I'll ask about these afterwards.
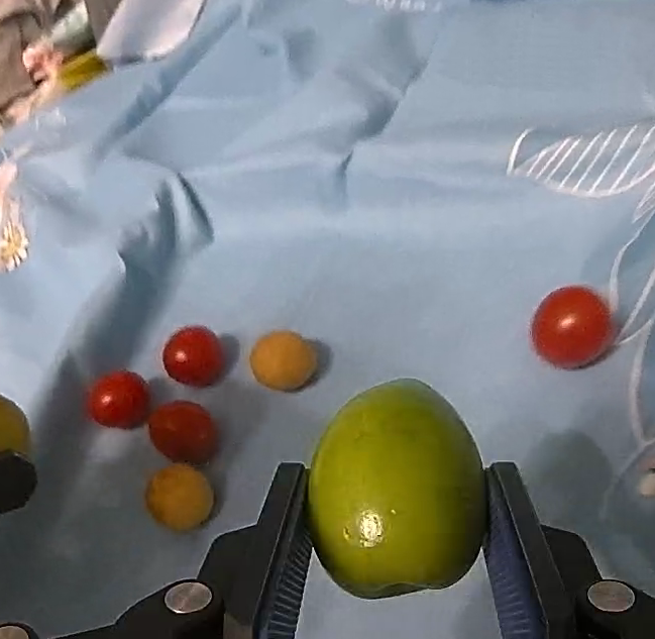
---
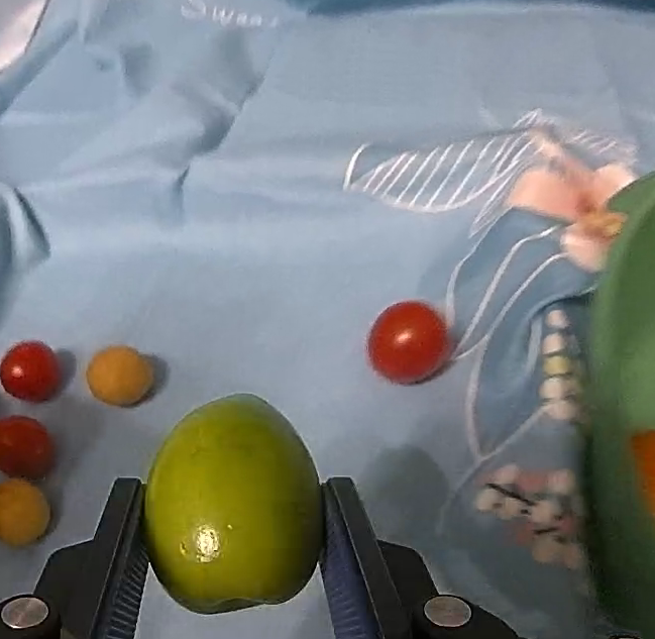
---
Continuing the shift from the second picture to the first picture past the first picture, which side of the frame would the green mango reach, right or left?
right
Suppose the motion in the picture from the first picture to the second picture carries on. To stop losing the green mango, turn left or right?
left
